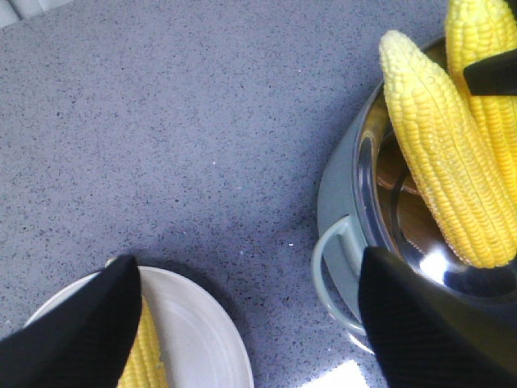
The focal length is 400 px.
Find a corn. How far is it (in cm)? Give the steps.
Location: (456, 177)
Edges: (383, 35), (503, 264)
Span in pixels = √((503 - 383)² + (264 - 35)²) = 259 px
True span ≈ 18.1 cm
Distance = focal length × true span / span in pixels = 400 × 18.1 / 259 = 28.0 cm
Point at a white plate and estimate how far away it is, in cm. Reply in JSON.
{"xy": [203, 352], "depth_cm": 33.4}
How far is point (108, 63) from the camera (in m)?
0.444
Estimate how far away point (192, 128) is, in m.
0.417
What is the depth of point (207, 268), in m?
0.366
